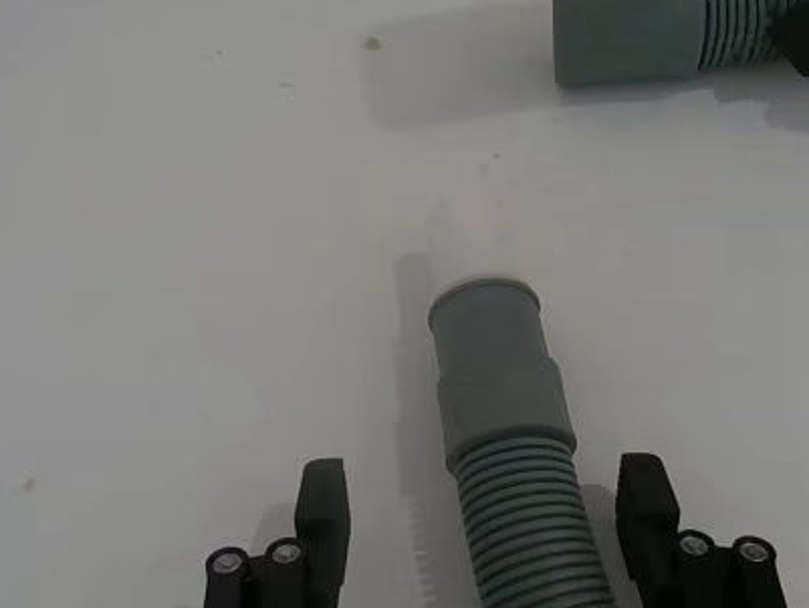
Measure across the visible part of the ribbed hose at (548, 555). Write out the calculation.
Physical size ≈ 2.5 cm
Edge pixels: (476, 578), (594, 541)
Size in the image = √((594 - 476)² + (578 - 541)²) = 124 px
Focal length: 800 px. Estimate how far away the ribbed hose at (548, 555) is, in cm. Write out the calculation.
Distance = focal length × physical size / size in the image = 800 × 2.5 / 124 = 16.1 cm
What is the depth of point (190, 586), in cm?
18.8
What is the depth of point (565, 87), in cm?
24.9
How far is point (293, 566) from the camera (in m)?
0.146
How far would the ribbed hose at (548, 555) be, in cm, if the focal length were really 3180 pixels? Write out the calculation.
Distance = focal length × physical size / size in the image = 3180 × 2.5 / 124 = 64.1 cm
